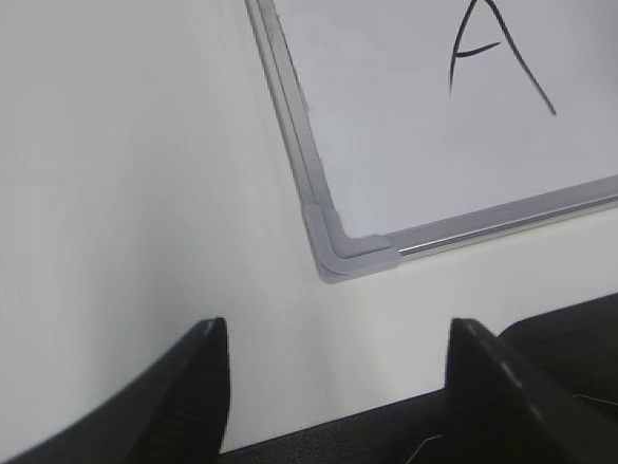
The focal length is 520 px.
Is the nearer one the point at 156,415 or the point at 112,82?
the point at 156,415

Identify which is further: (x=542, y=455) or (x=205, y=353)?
(x=205, y=353)

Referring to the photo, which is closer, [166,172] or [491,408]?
[491,408]

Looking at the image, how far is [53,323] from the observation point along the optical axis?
310 mm

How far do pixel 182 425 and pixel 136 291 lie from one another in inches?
9.35

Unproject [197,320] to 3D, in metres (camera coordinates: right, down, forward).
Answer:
(-0.066, 0.052, 0.308)

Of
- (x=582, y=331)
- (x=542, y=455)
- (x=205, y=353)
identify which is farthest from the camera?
(x=582, y=331)

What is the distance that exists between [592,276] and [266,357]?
19.9 centimetres

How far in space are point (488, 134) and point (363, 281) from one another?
0.415ft

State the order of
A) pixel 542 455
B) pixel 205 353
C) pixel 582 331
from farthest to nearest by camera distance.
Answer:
pixel 582 331 > pixel 205 353 > pixel 542 455

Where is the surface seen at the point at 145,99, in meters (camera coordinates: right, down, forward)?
(-0.112, -0.090, 0.357)

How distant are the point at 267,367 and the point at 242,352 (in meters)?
0.017

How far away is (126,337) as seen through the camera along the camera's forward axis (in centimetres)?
30.6

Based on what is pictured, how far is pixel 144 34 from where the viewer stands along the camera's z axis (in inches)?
14.73

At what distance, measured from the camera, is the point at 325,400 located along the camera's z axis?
0.960 feet

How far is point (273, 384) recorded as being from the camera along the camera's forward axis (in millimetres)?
295

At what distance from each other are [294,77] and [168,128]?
9.1cm

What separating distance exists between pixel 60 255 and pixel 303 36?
215 mm

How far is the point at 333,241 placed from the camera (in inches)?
12.30

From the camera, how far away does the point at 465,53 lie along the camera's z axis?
354 millimetres

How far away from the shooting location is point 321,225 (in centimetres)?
31.6

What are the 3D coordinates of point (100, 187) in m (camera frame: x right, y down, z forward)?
(-0.133, -0.029, 0.337)

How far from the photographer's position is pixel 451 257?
316 millimetres
